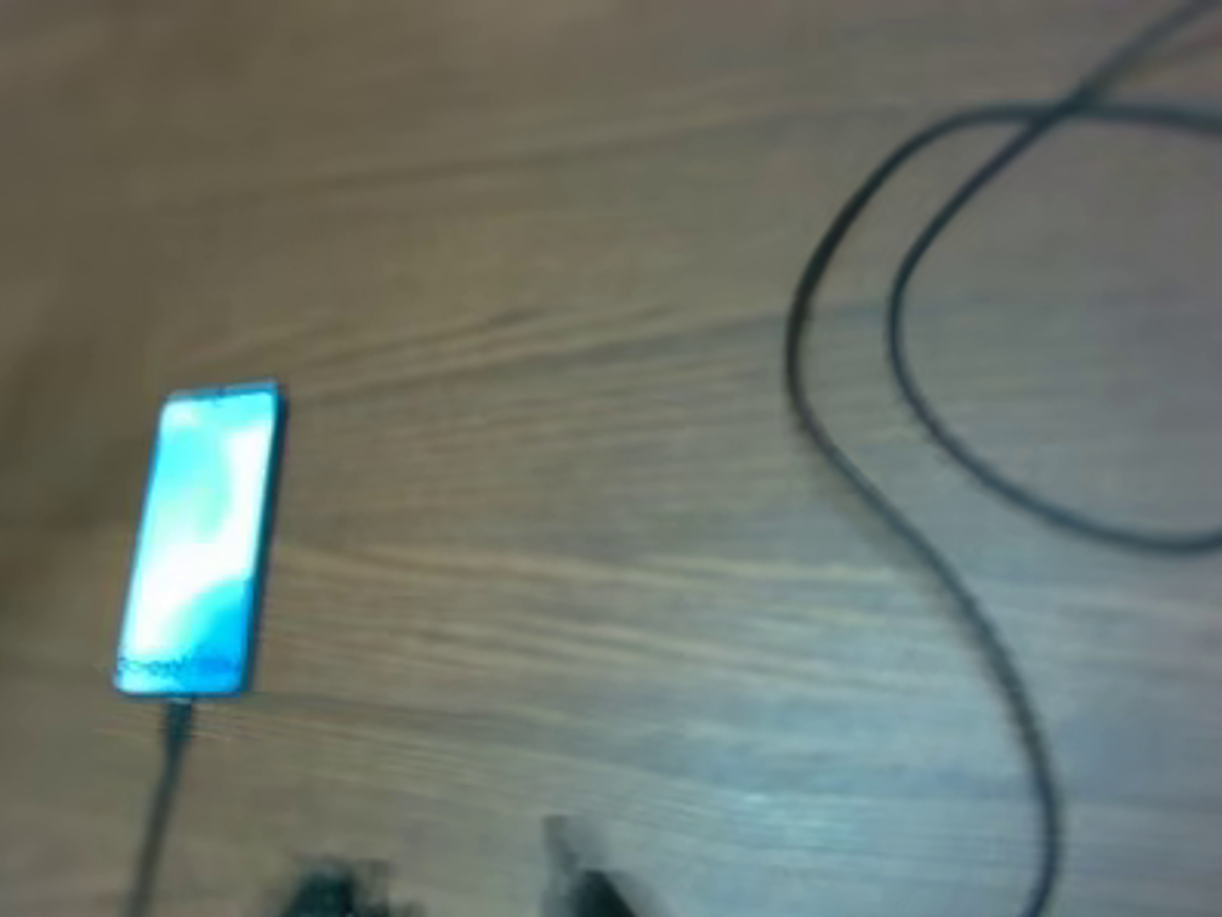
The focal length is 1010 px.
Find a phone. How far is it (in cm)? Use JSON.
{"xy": [211, 492], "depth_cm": 51.0}
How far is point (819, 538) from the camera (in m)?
0.402
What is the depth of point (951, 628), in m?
0.374
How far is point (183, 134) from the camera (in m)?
0.613
